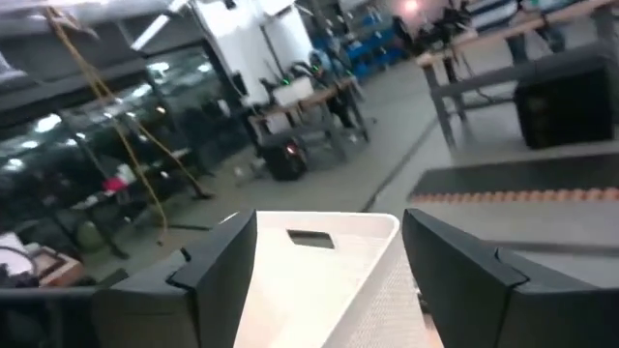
Compute the depth of the spot at pixel (496,281) in camera coordinates. A rough figure will do. Tell me briefly.
=> 6 cm.
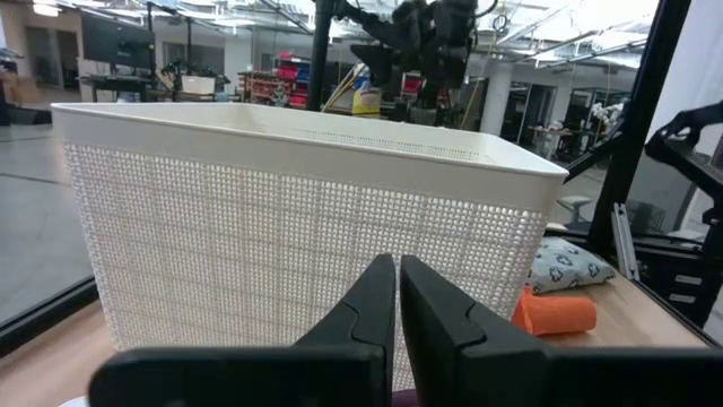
Compute the depth of the spot at pixel (166,267) in camera coordinates. A rough figure will do. Tell me briefly.
=> 28 cm.
